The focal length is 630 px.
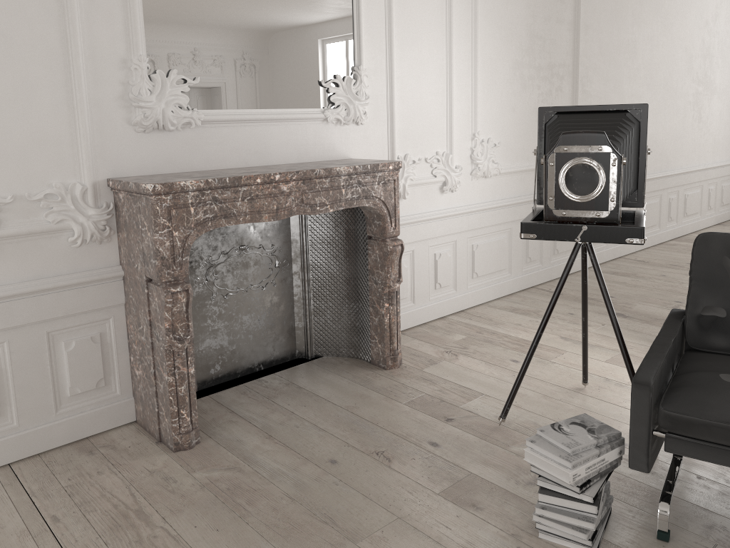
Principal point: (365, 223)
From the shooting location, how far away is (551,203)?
9.04 feet

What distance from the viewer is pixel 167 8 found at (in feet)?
10.2

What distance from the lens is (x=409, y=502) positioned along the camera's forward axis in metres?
2.47

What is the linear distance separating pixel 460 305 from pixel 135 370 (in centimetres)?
256

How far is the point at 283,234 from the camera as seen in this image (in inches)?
151

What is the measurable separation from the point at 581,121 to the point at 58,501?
9.25 ft

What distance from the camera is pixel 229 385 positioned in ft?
11.9

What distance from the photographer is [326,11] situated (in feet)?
12.3

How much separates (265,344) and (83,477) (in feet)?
4.36

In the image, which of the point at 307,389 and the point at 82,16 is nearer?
the point at 82,16

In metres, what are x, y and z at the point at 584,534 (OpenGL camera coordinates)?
(0.75, -1.06, -2.14)

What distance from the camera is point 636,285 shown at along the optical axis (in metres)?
5.46

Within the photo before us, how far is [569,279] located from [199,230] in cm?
391

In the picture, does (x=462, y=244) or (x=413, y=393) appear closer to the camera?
(x=413, y=393)

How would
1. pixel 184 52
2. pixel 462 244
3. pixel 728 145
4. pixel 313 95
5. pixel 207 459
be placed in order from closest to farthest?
pixel 207 459 < pixel 184 52 < pixel 313 95 < pixel 462 244 < pixel 728 145

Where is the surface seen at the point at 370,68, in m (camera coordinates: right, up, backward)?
(0.03, 0.99, -4.03)

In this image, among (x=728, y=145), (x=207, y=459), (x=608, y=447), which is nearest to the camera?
(x=608, y=447)

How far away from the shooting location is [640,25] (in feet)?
20.8

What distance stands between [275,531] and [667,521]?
139cm

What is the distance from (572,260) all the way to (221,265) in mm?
1899

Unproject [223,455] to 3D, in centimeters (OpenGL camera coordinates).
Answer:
(-64, -105, -286)

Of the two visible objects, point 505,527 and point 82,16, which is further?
point 82,16

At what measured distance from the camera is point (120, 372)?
3135 mm
